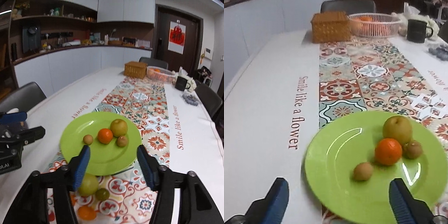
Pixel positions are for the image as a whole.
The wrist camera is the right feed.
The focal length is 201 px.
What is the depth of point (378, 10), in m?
1.99
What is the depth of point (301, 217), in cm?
24.6
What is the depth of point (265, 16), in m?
1.54
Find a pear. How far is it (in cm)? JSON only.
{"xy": [397, 130], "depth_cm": 29.5}
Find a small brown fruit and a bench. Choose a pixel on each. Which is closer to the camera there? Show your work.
Small brown fruit: pixel (363, 172), depth ≈ 26.9 cm
Bench: pixel (250, 117), depth ≈ 41.7 cm
Depths: 26.9 < 41.7
Closer: small brown fruit
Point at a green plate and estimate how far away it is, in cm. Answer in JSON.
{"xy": [338, 202], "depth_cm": 24.3}
